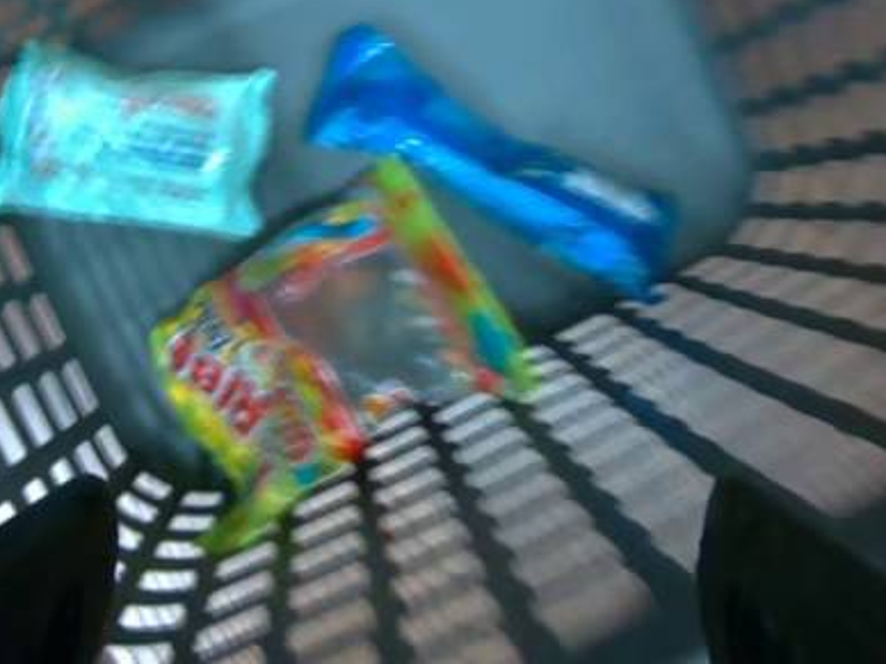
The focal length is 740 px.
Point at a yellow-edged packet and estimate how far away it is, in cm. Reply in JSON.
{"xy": [327, 336], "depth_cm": 35.0}
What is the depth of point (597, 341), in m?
0.35
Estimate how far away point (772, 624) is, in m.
0.07
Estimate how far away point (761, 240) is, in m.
0.36
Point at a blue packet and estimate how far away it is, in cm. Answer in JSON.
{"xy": [498, 185], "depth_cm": 35.9}
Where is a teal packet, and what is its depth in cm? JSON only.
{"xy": [124, 133], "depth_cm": 34.5}
